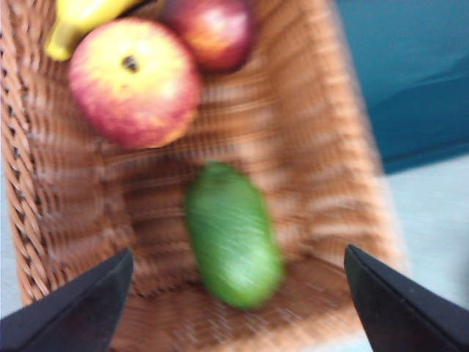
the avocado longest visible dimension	90 mm
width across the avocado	48 mm
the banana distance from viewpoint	201 mm
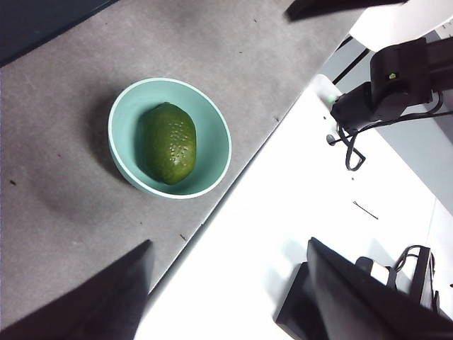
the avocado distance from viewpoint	297 mm
